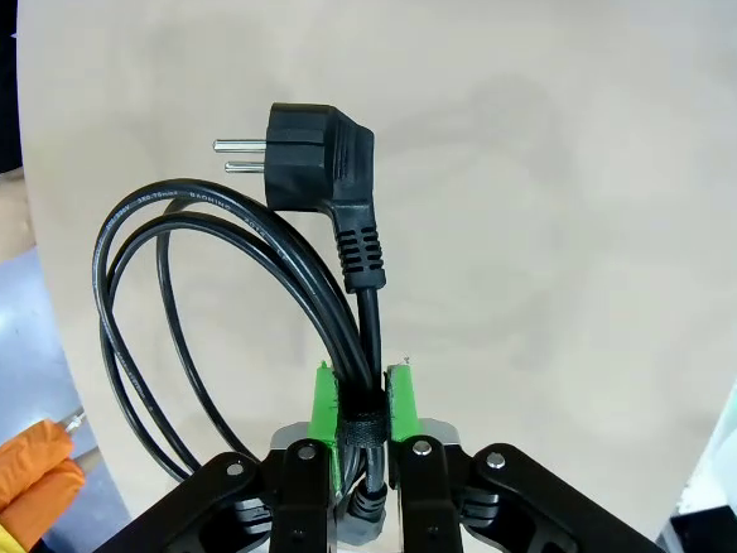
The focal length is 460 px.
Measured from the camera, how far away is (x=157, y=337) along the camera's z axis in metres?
0.335

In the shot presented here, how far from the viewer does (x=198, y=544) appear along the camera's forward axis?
82 millimetres

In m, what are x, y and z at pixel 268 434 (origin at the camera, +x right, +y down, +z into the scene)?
(-0.083, 0.131, 0.357)

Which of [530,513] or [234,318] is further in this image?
[234,318]

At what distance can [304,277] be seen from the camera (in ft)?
0.427

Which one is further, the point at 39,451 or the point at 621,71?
the point at 39,451

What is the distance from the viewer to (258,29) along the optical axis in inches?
9.69

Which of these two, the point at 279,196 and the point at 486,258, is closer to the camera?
the point at 279,196

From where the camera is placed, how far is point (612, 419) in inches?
12.55

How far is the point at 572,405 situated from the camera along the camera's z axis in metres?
0.317

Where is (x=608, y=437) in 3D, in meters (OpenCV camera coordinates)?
(0.199, 0.133, 0.325)

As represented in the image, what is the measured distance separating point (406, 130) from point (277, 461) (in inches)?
8.24

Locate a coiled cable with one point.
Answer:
(323, 157)

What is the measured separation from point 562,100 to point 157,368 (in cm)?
35.8

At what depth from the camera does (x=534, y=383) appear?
1.025ft

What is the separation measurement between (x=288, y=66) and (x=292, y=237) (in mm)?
170

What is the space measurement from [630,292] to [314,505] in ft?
0.904

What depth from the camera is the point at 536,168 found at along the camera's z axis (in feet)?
0.851
